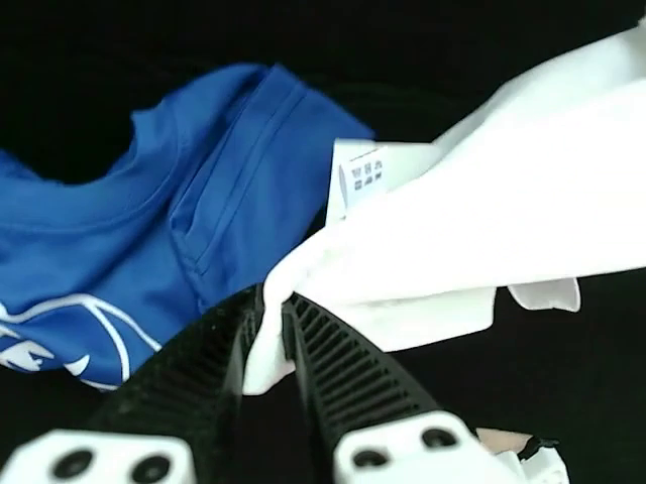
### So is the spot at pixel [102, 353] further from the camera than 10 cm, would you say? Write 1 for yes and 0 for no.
1

